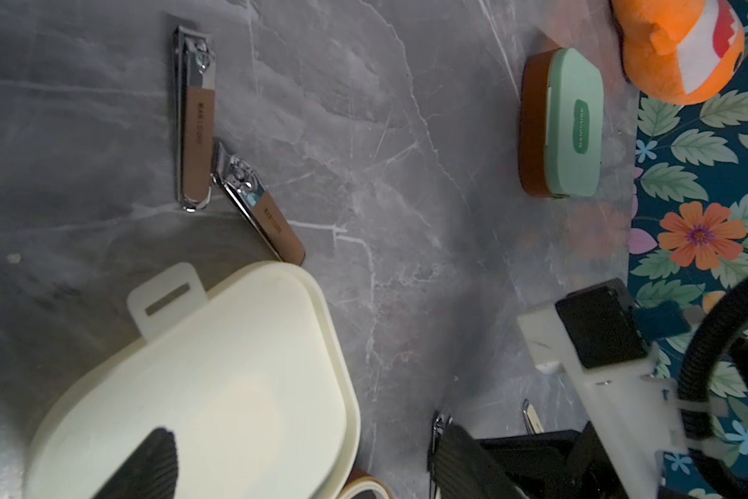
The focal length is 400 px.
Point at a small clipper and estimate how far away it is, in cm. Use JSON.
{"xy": [237, 178], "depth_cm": 14.5}
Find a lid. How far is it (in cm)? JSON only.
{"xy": [574, 77], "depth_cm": 31.9}
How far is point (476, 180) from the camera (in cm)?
27.7
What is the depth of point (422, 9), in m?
0.230
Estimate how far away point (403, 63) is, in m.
0.219
